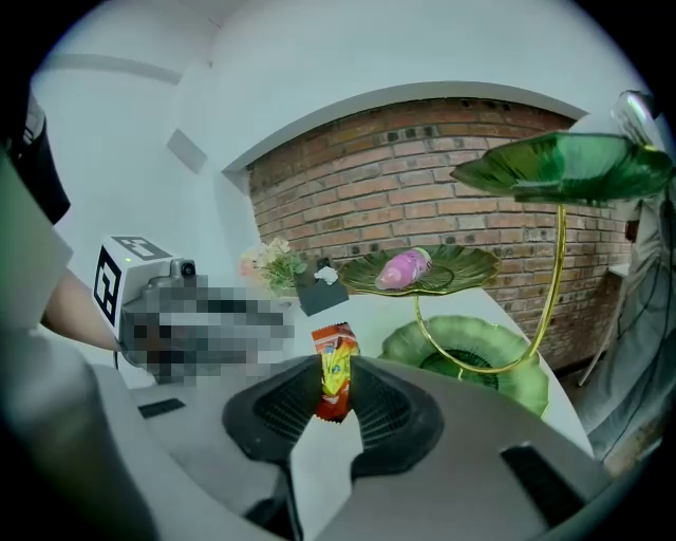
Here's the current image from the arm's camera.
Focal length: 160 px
**Find the depth of pixel <355, 209>. (Unit: m)**
around 0.595 metres

**i need the depth for pixel <235, 171>
(Unit: m)**
around 0.643 metres

**Give me the depth of pixel <388, 335>. (Unit: m)**
around 0.335 metres

**the depth at pixel <304, 244>? (Unit: m)**
around 0.718 metres

**Is pixel <455, 213> at a shallower depth than pixel <464, 298>? True or false?**
false

**what is distance of pixel <308, 341> to the camera
(Unit: m)**
around 0.368 metres

